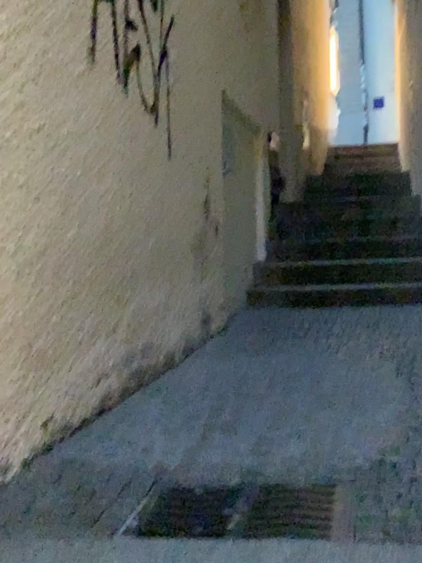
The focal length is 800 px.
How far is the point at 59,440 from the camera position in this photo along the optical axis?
2.63m

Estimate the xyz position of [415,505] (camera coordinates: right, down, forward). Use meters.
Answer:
(0.50, 0.54, 1.96)

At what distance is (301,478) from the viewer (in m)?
2.24

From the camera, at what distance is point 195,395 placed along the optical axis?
329 cm

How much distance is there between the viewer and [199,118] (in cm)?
459

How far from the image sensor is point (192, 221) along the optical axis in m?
4.41

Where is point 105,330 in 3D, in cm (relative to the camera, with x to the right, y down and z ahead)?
(-39, 18, 305)

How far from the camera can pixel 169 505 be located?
2.09 m

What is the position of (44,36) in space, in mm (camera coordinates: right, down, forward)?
(-516, -762, 2491)

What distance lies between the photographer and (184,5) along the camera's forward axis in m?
4.28

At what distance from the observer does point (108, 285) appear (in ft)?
10.2

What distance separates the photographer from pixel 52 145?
2.56 m
